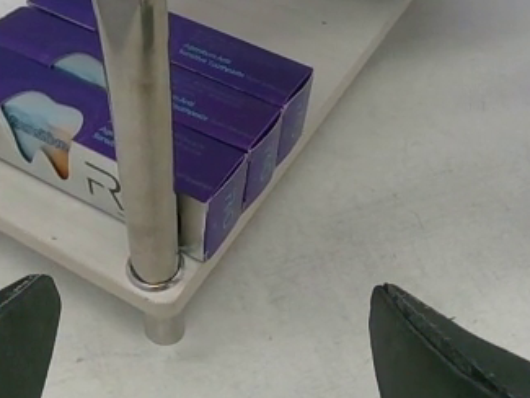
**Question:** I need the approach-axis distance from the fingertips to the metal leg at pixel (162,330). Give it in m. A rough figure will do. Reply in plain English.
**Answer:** In the pointing direction, the distance still to close between the jaws and the metal leg at pixel (162,330) is 0.10 m.

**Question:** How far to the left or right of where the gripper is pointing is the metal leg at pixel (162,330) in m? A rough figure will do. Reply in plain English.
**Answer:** The TCP must translate sideways to align with the metal leg at pixel (162,330), by 0.04 m left.

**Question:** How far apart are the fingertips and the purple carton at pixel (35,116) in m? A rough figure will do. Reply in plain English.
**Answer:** The separation between the fingertips and the purple carton at pixel (35,116) measures 0.22 m.

